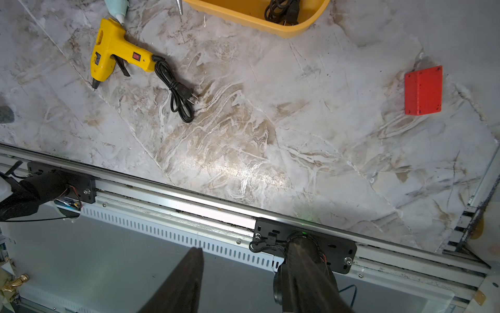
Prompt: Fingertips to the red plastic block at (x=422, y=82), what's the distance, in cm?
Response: The red plastic block at (x=422, y=82) is 31.9cm away.

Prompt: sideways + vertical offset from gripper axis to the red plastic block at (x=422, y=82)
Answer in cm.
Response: Move 24.2cm right and 6.5cm up.

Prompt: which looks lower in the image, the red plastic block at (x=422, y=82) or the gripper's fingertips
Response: The gripper's fingertips are lower in the image.

